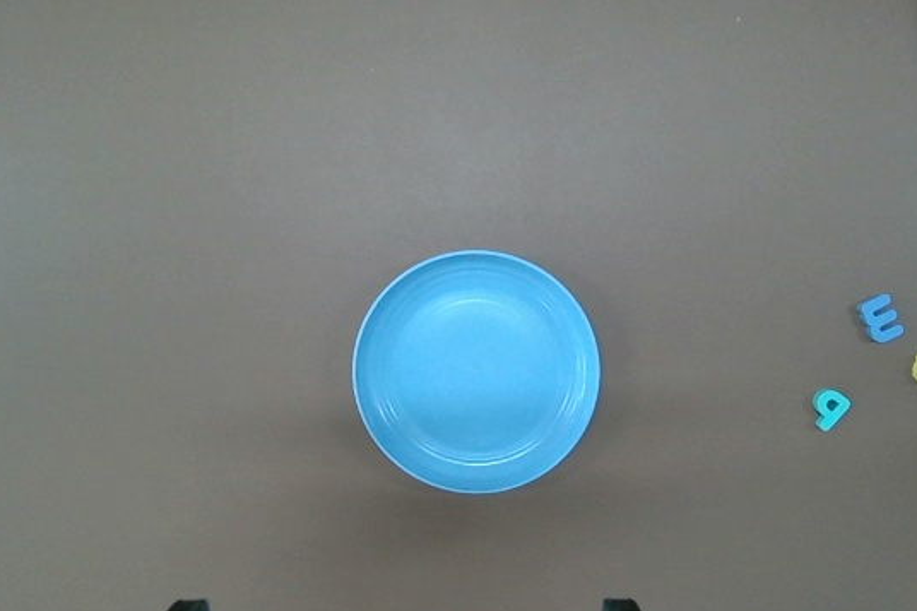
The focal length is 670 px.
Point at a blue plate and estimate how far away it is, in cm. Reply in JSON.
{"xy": [476, 363], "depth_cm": 54.6}
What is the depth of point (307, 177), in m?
0.535
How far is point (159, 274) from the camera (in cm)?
55.1
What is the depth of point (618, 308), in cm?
54.1
